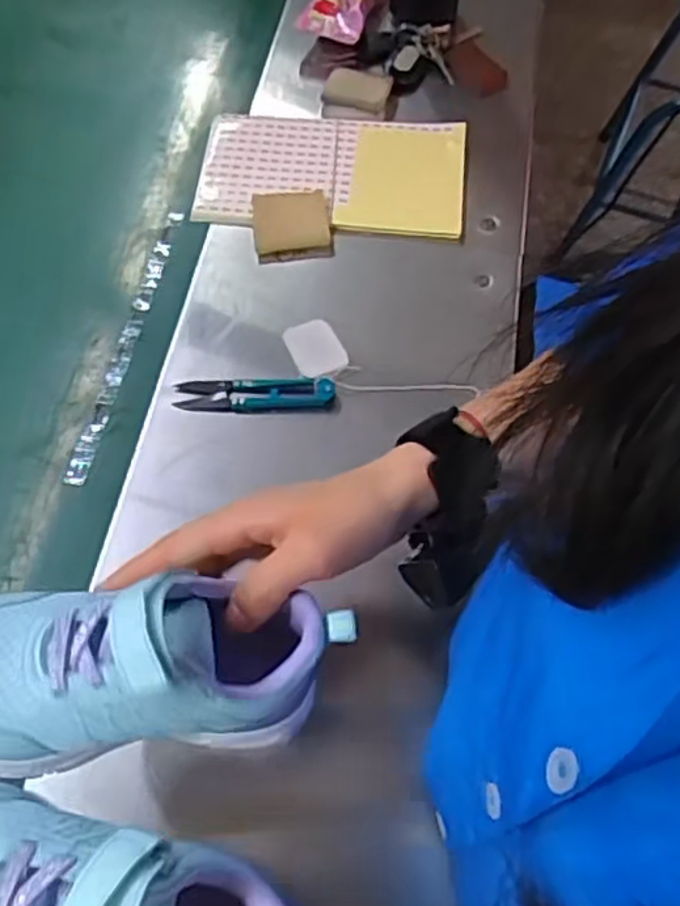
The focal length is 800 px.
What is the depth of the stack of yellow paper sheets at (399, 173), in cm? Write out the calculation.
Endpoints: (334, 179), (465, 179)
Real size ≈ 10.7 cm
Size in the image = 465 − 334 = 131 px
Distance = focal length × real size / size in the image = 800 × 10.7 / 131 = 65.3 cm
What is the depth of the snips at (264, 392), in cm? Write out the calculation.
Endpoints: (174, 402), (337, 398)
Real size ≈ 11.2 cm
Size in the image = √((337 − 174)² + (402 − 398)²) = 163 px
Distance = focal length × real size / size in the image = 800 × 11.2 / 163 = 55.0 cm
